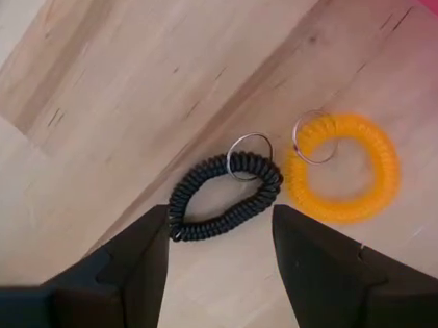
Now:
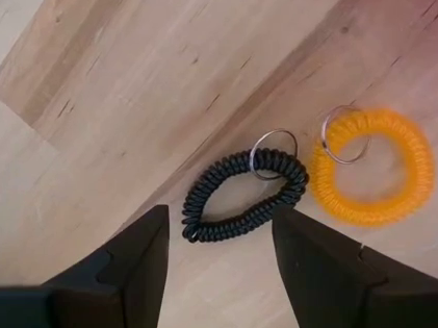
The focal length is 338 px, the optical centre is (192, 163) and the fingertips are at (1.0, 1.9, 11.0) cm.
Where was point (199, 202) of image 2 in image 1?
[181, 203]
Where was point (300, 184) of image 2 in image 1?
[274, 185]
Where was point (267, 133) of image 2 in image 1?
[242, 137]
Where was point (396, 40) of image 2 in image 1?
[360, 48]
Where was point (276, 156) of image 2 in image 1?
[251, 159]
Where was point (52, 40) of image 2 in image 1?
[42, 54]
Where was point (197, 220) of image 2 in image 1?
[180, 220]
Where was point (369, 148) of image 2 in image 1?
[339, 150]
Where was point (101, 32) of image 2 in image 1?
[87, 46]
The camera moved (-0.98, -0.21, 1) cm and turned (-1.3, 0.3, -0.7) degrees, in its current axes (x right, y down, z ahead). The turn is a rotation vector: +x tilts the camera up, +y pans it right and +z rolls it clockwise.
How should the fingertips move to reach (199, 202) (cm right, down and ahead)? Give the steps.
Same point in image 1: (181, 203)
Lens distortion: small
With the camera's turn undone = (181, 203) rotated by (1.3, -0.3, 0.7) degrees = (179, 195)
Shift in x = 179 − 199 = -20 px
Pixels from centre = 179 − 192 = -13 px
Depth = (focal length × move right − pixels from centre × move ahead) / shift = (338 × (-0.98) − (-13) × 1) / (-20) = (-331.24 − (-13)) / (-20) = -318.24 / (-20) = 15.9 cm
Right of the camera = (x − centre x) × depth / focal length = (199 − 192) × 15.9 / 338 = 0.3 cm
Down from the camera = (y − centre y) × depth / focal length = (202 − 163) × 15.9 / 338 = 1.8 cm
From the fingertips = (right, down, depth) − fingertips = (0.3, 1.8, 15.9) − (1.0, 1.9, 11.0) = (-0.7, -0.1, 4.9) cm
Between the fingers? no
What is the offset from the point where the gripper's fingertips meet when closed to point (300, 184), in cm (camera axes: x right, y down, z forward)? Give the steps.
Same point in image 1: (274, 185)
Lens distortion: small
With the camera's turn undone = (274, 185) rotated by (1.3, -0.3, 0.7) degrees = (272, 178)
Shift in x = 272 − 300 = -28 px
Pixels from centre = 272 − 192 = 80 px
Depth = (focal length × move right − pixels from centre × move ahead) / shift = (338 × (-0.98) − 80 × 1) / (-28) = (-331.24 − 80) / (-28) = -411.24 / (-28) = 14.7 cm
Right of the camera = (x − centre x) × depth / focal length = (300 − 192) × 14.7 / 338 = 4.7 cm
Down from the camera = (y − centre y) × depth / focal length = (184 − 163) × 14.7 / 338 = 0.9 cm
From the fingertips = (right, down, depth) − fingertips = (4.7, 0.9, 14.7) − (1.0, 1.9, 11.0) = (3.7, -1.0, 3.7) cm
Between the fingers? no
